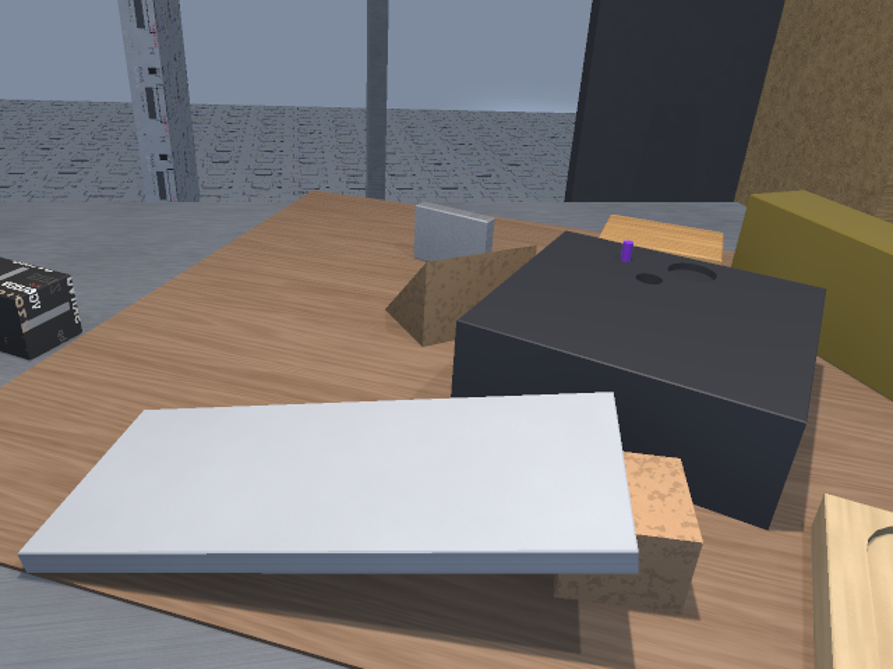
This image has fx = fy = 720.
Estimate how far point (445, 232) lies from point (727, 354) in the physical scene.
~23.2 cm

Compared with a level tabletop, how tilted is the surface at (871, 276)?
~90 degrees

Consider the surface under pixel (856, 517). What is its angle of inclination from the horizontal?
~0 degrees

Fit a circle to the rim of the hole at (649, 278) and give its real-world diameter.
~1.4 cm

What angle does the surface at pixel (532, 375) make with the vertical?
~0 degrees

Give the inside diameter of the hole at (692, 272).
~2.5 cm

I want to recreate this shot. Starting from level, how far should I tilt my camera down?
~28 degrees

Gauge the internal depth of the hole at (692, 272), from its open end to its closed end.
~0.4 cm

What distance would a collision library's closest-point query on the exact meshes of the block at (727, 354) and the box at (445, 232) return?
~6.1 cm

